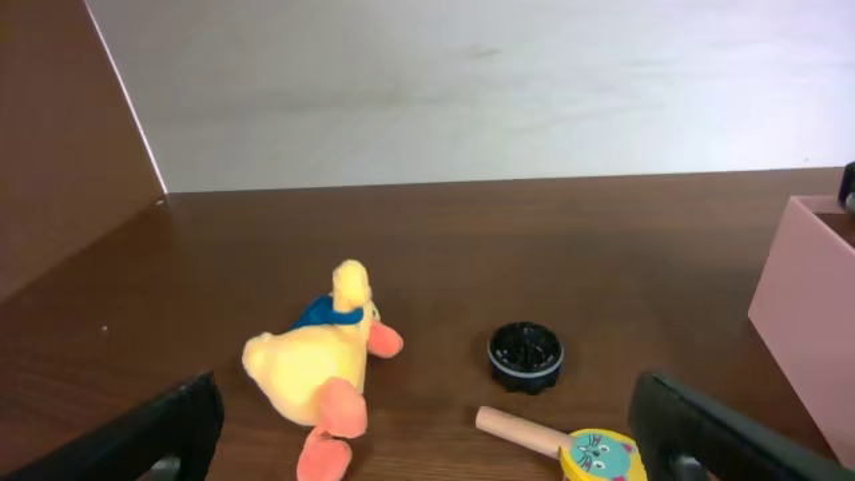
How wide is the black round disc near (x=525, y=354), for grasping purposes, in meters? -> 0.050
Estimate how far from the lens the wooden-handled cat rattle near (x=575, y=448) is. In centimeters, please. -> 24.2
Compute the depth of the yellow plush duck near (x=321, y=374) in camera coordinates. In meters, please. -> 0.267
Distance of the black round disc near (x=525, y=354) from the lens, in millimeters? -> 303
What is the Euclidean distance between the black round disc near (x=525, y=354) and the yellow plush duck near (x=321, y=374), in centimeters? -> 13.9
